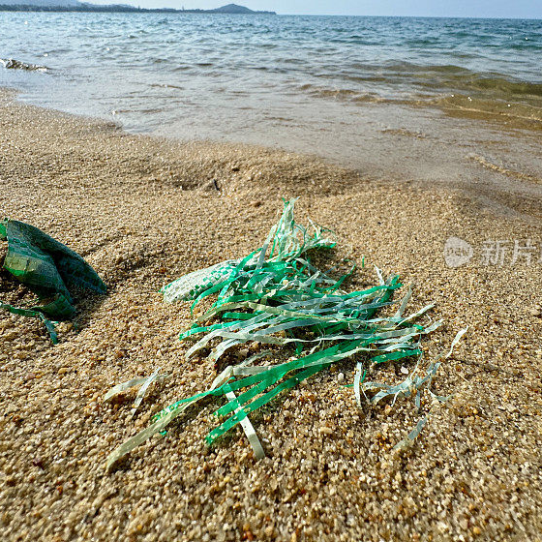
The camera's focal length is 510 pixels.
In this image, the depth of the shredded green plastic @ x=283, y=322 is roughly 0.239 metres.
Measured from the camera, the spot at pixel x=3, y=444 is 0.187 metres away.
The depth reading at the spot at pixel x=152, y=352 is 0.230 metres.
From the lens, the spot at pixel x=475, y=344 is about 0.248 metres away.
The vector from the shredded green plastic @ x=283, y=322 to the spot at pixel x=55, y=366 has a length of 0.101 metres.
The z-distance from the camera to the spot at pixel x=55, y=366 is 0.218 metres.
